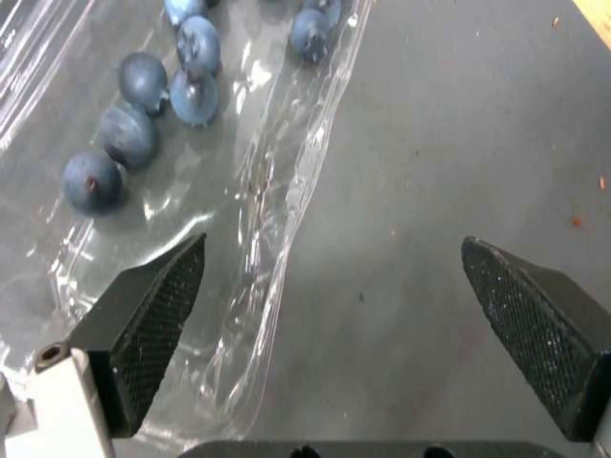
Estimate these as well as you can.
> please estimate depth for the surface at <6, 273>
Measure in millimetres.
About 113 mm.
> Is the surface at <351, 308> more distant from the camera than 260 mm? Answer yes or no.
No.
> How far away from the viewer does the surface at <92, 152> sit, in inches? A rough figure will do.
About 5 in.
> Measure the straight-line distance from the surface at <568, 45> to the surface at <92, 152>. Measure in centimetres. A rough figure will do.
About 30 cm.
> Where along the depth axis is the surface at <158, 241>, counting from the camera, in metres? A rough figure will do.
About 0.13 m.
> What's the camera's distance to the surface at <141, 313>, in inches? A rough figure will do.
About 3 in.
